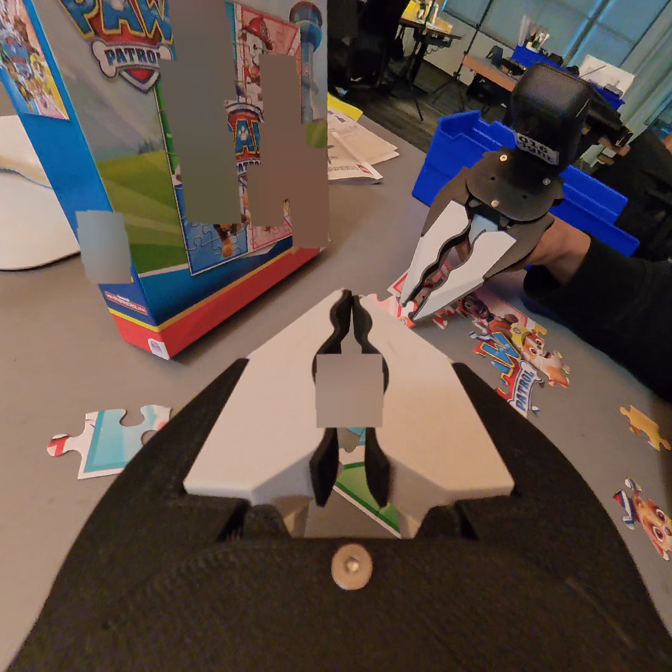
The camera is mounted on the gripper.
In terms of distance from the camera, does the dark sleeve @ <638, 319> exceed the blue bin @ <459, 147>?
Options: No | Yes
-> No
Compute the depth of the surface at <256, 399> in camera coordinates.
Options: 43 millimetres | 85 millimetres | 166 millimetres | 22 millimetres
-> 85 millimetres
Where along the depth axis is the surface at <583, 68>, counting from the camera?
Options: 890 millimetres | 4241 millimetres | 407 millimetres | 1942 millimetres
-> 1942 millimetres
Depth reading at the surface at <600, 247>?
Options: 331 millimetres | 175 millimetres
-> 331 millimetres
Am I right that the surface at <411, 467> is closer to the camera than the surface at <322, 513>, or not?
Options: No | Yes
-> Yes
